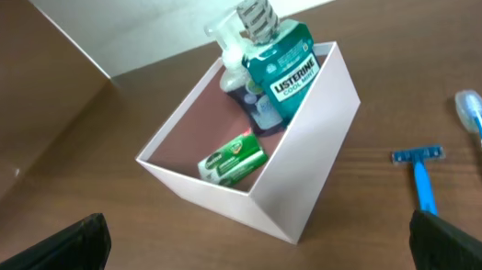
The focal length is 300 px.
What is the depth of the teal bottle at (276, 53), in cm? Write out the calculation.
Actual size ≈ 7.2 cm
Edge pixels: (250, 73), (308, 31)
Apparent size = √((308 - 250)² + (73 - 31)²) = 72 px
Depth = focal length × actual size / apparent size = 300 × 7.2 / 72 = 30.0 cm
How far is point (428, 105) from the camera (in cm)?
31.9
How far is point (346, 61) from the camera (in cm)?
44.2
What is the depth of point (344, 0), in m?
0.579
